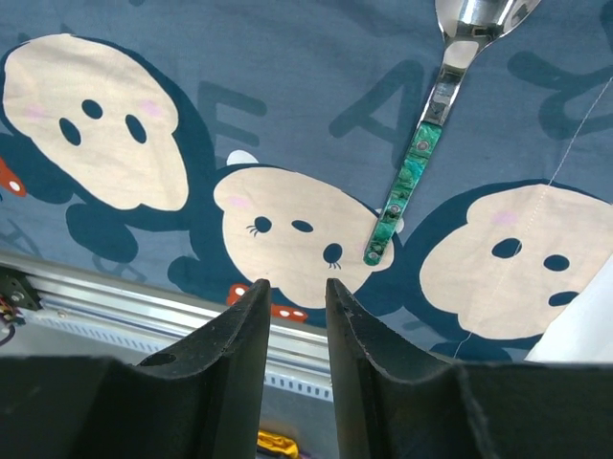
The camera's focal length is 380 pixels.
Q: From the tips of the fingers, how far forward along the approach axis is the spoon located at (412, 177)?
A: Approx. 8.3 centimeters
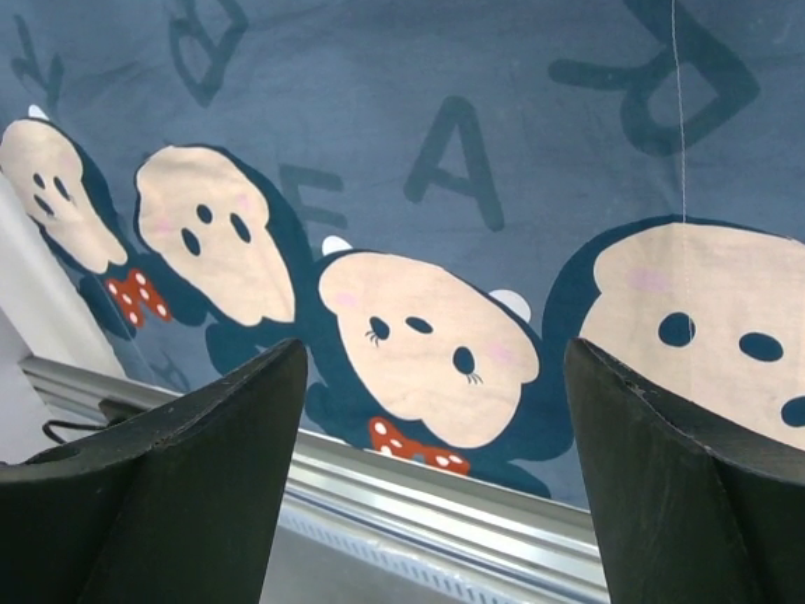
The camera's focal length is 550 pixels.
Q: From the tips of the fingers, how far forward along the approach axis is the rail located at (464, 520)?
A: Approx. 3.7 centimeters
